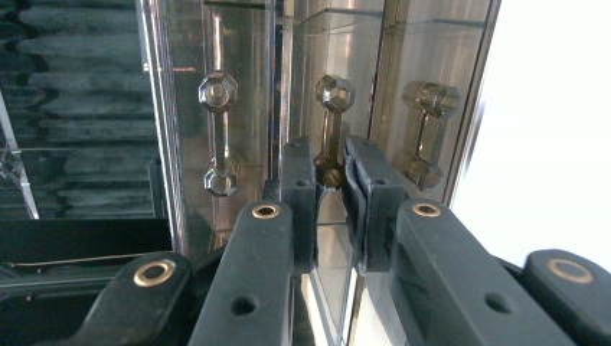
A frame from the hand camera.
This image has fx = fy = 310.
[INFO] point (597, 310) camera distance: 0.047 m
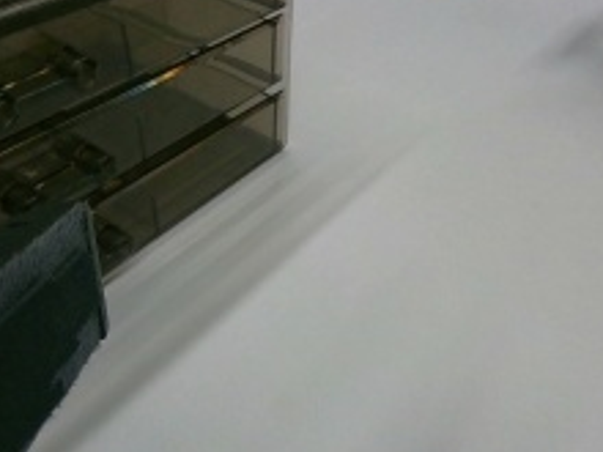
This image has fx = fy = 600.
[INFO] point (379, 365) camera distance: 0.208 m
